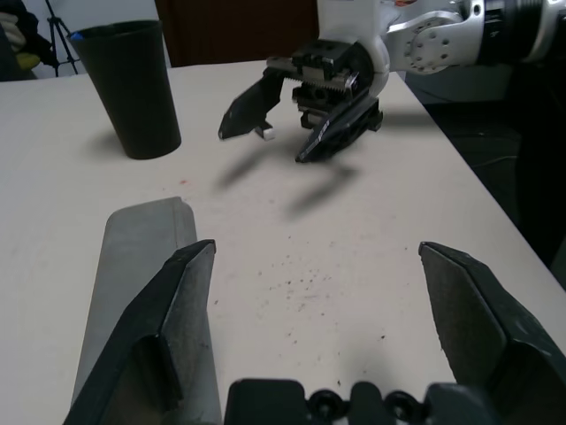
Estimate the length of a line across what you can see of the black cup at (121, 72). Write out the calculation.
Real size ≈ 13.2 cm
Edges: (113, 23), (136, 159)
Apparent size = √((136 - 113)² + (159 - 23)²) = 138 px
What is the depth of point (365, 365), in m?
0.16
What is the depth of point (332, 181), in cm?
28.9
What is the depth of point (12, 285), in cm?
22.2
